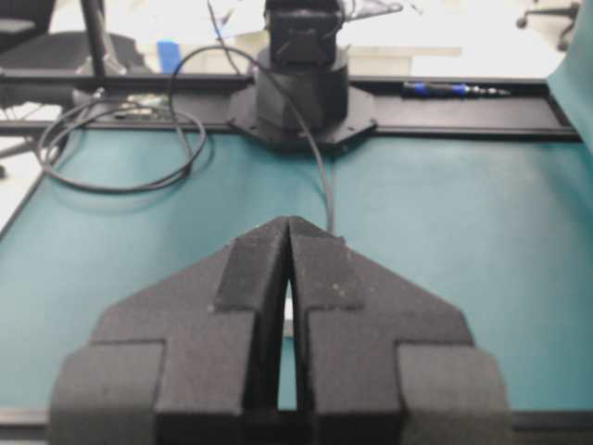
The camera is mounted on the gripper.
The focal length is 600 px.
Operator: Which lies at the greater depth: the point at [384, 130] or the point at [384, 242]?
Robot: The point at [384, 130].
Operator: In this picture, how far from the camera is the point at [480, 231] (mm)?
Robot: 579 millimeters.
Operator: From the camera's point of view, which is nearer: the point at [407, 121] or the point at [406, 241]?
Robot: The point at [406, 241].
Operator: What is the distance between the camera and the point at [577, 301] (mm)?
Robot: 493 millimeters.
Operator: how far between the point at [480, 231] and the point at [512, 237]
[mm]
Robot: 30 millimeters.
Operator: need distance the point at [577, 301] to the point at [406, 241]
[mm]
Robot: 153 millimeters.
